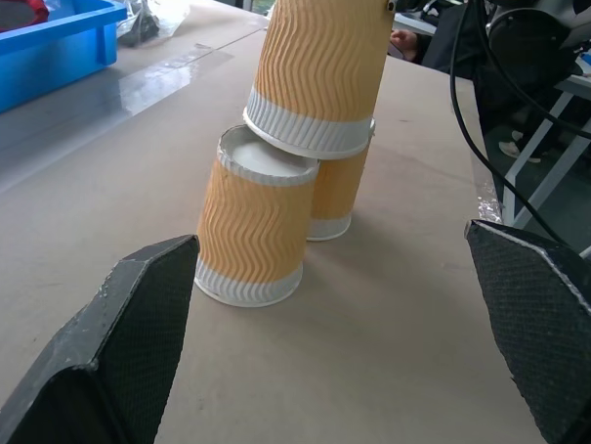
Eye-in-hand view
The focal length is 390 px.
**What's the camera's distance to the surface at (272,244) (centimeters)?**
20.4 centimeters

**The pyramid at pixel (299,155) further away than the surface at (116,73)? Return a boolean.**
False

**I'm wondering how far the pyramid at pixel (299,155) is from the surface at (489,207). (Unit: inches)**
10.0 inches

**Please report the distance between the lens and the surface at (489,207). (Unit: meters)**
0.373 meters

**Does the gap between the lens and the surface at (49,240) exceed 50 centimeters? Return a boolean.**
False

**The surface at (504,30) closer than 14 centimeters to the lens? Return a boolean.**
False

